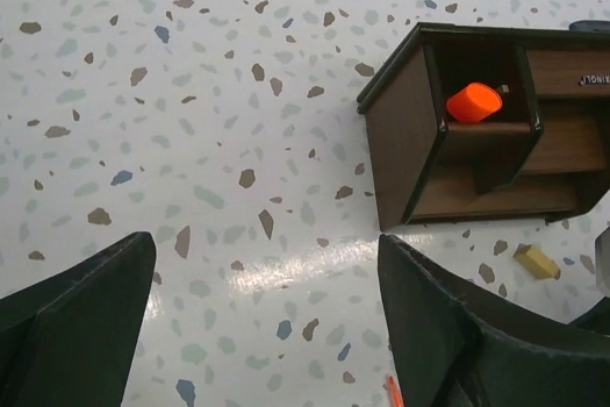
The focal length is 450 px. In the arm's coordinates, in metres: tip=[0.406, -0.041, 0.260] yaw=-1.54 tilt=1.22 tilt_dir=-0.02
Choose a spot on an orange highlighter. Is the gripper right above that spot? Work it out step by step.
Orange highlighter: at (476, 101)
Where the gripper would land: (236, 307)
Error right in the picture ~ 0.149 m
Error up in the picture ~ 0.120 m
Picture right, in the arm's axes = (cos(yaw), sin(yaw)) = (cos(-1.54), sin(-1.54)) = (0.031, -1.000)
Picture up, in the arm's axes = (-sin(yaw), cos(yaw)) = (1.000, 0.031)
Move = error right * picture right + error up * picture up = 0.149 * (0.031, -1.000) + 0.120 * (1.000, 0.031) = (0.125, -0.145) m
New position = tip + move = (0.406, -0.041) + (0.125, -0.145) = (0.531, -0.186) m
Length of the move = sqrt(0.125**2 + (-0.145)**2) = 0.191 m
Lined up (within 0.02 m)? 0.191 >= 0.02, so no
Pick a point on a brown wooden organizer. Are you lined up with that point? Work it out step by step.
Brown wooden organizer: at (573, 125)
Where the gripper would land: (236, 307)
Error right in the picture ~ 0.279 m
Error up in the picture ~ 0.145 m
Picture right, in the arm's axes = (cos(yaw), sin(yaw)) = (cos(-1.54), sin(-1.54)) = (0.031, -1.000)
Picture up, in the arm's axes = (-sin(yaw), cos(yaw)) = (1.000, 0.031)
Move = error right * picture right + error up * picture up = 0.279 * (0.031, -1.000) + 0.145 * (1.000, 0.031) = (0.154, -0.275) m
New position = tip + move = (0.406, -0.041) + (0.154, -0.275) = (0.560, -0.316) m
Length of the move = sqrt(0.154**2 + (-0.275)**2) = 0.315 m
Lined up (within 0.02 m)? 0.315 >= 0.02, so no
